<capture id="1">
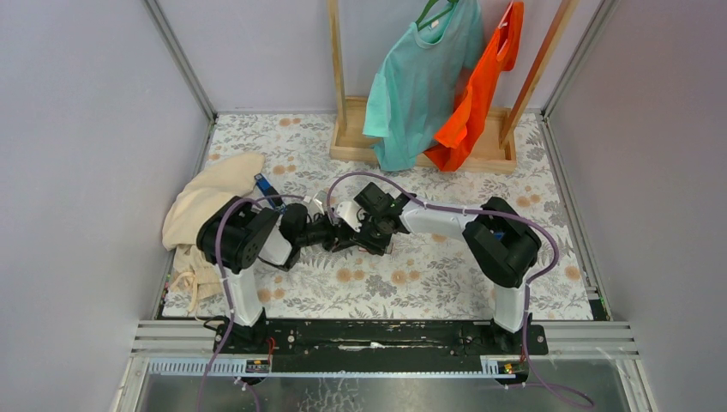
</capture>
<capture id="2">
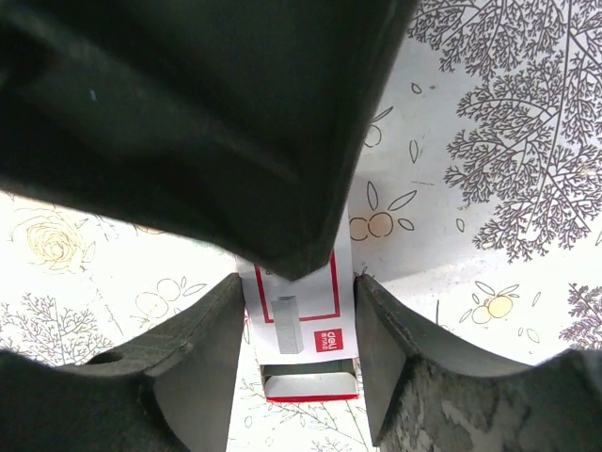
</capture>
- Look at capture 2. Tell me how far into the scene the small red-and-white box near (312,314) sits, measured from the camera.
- 14.3 cm
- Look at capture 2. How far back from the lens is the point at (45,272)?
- 15.0 cm
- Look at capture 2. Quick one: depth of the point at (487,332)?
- 16.3 cm
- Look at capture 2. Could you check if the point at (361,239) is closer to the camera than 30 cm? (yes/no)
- yes
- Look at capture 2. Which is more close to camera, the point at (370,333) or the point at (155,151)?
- the point at (155,151)
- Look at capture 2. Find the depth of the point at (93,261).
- 14.8 cm
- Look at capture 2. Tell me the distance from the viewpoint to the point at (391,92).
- 12.6 cm
